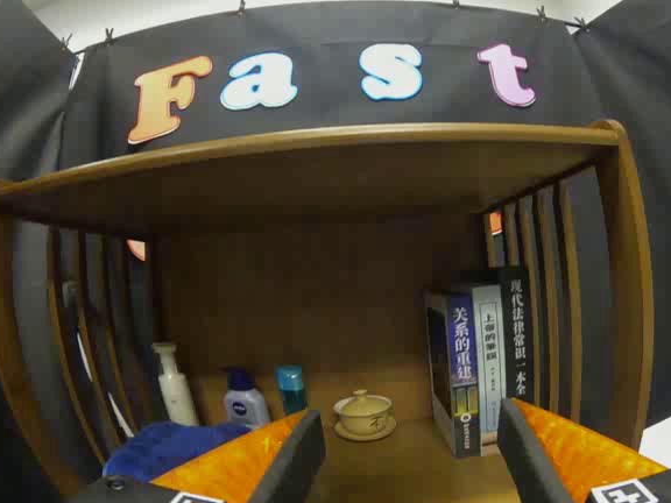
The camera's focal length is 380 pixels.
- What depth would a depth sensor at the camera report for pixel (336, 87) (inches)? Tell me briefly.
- Pixel (336, 87) sits about 40.3 inches away.
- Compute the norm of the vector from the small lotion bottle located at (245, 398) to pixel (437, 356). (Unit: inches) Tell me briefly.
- About 10.9 inches.
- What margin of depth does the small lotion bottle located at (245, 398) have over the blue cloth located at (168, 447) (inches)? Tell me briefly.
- 4.4 inches more distance.
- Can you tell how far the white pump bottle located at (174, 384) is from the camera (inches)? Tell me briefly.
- Roughly 19.6 inches from the viewpoint.
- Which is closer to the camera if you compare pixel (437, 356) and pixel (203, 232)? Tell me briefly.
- That would be pixel (437, 356).
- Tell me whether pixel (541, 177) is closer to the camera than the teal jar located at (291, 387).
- Yep.
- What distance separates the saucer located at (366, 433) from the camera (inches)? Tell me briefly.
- It's roughly 18.9 inches from the lens.
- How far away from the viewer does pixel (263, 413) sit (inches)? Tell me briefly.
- Around 19.8 inches.
